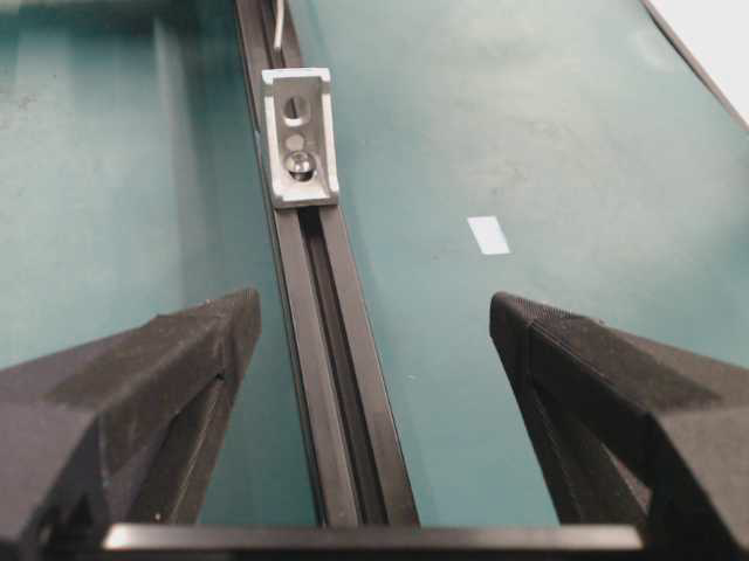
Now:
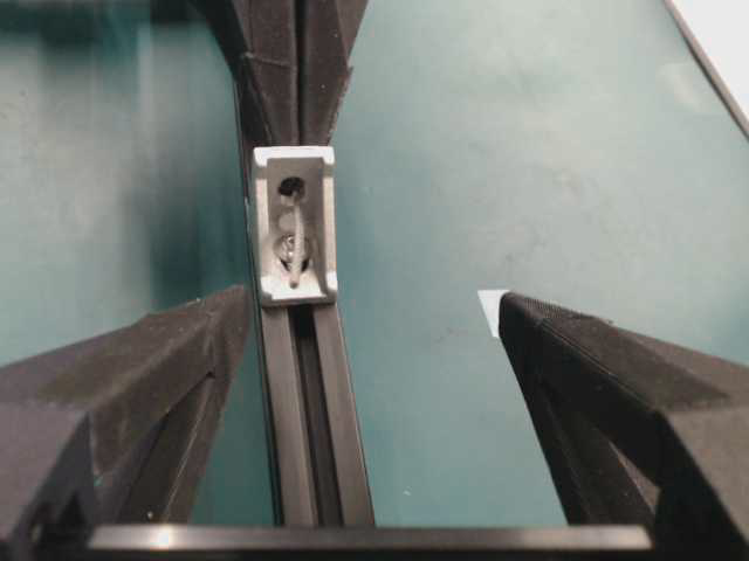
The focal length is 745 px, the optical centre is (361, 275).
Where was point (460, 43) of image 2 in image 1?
[442, 23]
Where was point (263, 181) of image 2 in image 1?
[271, 99]
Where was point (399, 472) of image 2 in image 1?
[404, 362]
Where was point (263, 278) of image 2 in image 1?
[274, 182]
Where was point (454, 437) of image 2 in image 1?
[452, 334]
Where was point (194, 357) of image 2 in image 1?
on the gripper
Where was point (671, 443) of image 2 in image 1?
on the gripper
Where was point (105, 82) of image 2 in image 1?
[127, 63]
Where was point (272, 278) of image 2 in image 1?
[282, 183]
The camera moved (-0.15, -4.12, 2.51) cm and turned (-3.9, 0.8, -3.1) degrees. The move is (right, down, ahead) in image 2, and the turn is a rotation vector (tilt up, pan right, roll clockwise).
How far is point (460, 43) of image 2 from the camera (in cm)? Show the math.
Same point in image 1: (442, 23)
Lens distortion: small
Without the rotation = (442, 23) rotated by (3.9, -0.8, 3.1) degrees = (449, -30)
Disparity in y = -30 − 43 = -73 px
Pixels from centre = -30 − 275 = -305 px
Depth = (focal length × move down − pixels from centre × move ahead) / disparity = (745 × (-4.12) − (-305) × 2.51) / (-73) = (-3069.4 − (-765.55)) / (-73) = -2303.85 / (-73) = 31.6 cm
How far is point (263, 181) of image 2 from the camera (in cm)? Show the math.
Same point in image 1: (271, 99)
Lens distortion: small
Without the rotation = (271, 99) rotated by (3.9, -0.8, 3.1) degrees = (270, 39)
Disparity in y = 39 − 181 = -142 px
Pixels from centre = 39 − 275 = -236 px
Depth = (focal length × move down − pixels from centre × move ahead) / disparity = (745 × (-4.12) − (-236) × 2.51) / (-142) = (-3069.4 − (-592.36)) / (-142) = -2477.04 / (-142) = 17.4 cm
